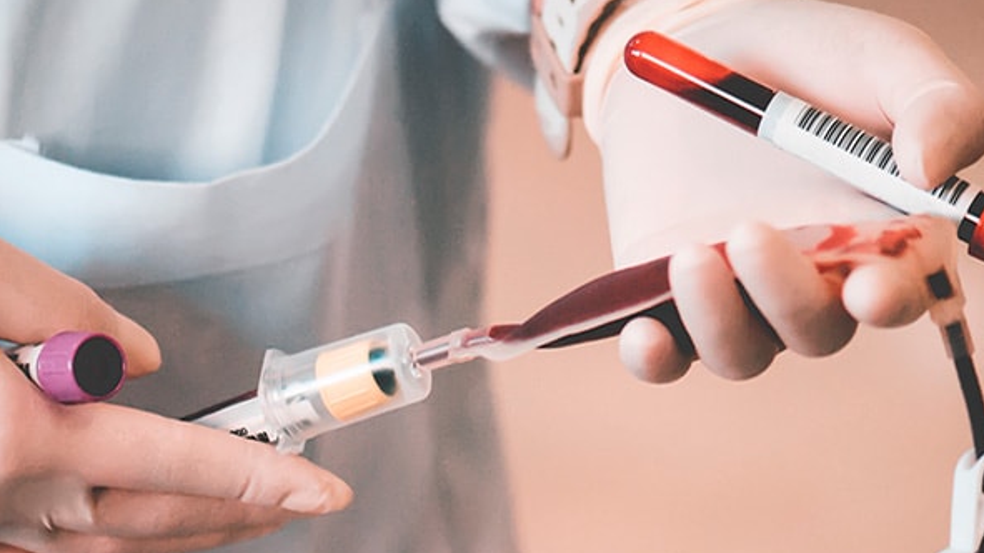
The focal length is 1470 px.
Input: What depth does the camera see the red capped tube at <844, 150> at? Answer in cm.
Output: 33.4 cm
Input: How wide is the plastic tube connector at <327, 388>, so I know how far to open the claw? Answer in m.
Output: 0.020 m
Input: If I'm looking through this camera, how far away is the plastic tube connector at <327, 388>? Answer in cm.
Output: 35.9 cm
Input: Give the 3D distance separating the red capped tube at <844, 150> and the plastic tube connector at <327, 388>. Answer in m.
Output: 0.132 m
